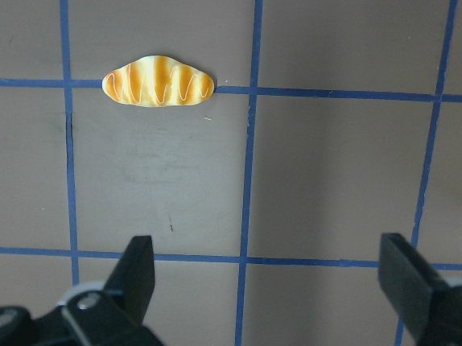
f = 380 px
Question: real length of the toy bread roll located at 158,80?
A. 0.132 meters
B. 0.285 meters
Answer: A.

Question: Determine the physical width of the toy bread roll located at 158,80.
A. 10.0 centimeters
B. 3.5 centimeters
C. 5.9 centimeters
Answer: C.

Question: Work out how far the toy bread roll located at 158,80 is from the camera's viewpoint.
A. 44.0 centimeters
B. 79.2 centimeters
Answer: A.

